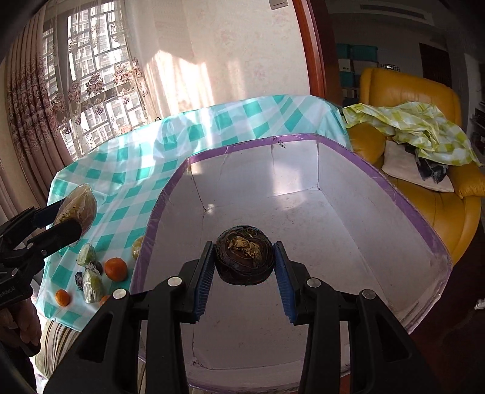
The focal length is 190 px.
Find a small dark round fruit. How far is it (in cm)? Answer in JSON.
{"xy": [244, 257], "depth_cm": 10.5}
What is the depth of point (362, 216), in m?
0.217
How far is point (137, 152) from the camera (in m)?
0.643
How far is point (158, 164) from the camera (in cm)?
63.5
